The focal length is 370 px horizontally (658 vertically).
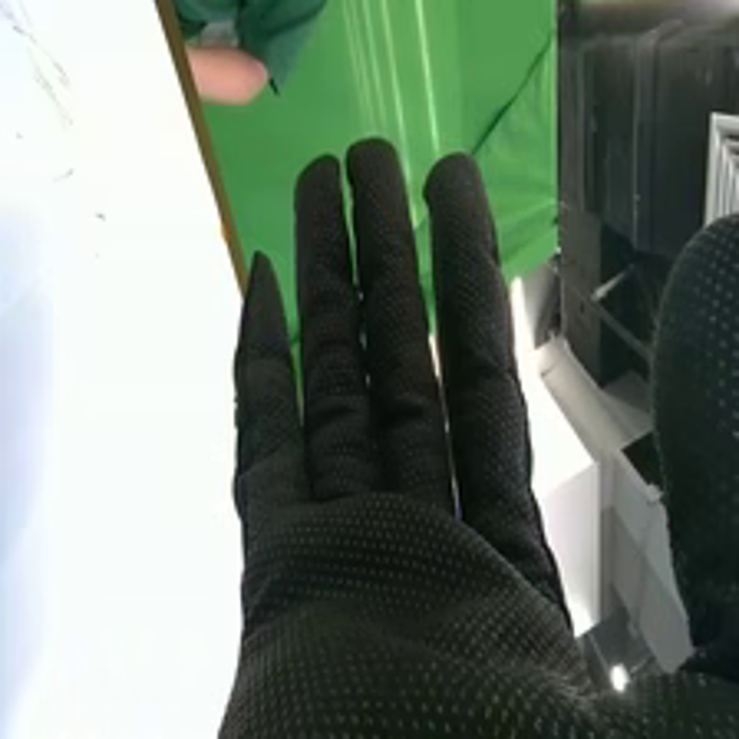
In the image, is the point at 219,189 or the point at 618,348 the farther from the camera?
the point at 618,348

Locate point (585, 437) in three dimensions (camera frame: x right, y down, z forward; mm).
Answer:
(1460, 273, 2550)

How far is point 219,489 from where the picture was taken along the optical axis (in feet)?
1.041

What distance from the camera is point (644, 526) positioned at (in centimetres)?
232.4

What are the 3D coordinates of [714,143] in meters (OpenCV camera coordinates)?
(1.409, -0.520, 1.529)

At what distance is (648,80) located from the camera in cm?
179.5

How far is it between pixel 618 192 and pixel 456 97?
1380 millimetres

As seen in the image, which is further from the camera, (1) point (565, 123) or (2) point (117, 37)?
(1) point (565, 123)

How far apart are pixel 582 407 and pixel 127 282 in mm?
2938

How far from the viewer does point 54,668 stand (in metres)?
0.152

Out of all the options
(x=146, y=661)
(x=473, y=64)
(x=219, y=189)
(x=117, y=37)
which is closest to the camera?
(x=146, y=661)

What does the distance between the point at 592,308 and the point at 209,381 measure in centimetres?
276.8

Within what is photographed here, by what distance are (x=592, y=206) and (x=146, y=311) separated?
260.6 cm

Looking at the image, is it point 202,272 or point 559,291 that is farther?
point 559,291

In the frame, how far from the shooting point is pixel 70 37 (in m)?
0.234

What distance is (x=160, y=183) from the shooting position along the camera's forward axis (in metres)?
0.309

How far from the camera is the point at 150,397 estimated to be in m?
0.247

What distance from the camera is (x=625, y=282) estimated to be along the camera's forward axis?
227.9 cm

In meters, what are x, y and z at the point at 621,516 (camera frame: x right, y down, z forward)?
(1.678, 0.569, 2.497)

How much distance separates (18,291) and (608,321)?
287.8 cm

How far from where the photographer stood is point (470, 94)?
49.93 inches

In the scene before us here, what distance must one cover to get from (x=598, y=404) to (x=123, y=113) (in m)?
2.978

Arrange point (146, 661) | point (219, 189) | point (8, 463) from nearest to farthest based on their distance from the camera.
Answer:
point (8, 463) < point (146, 661) < point (219, 189)
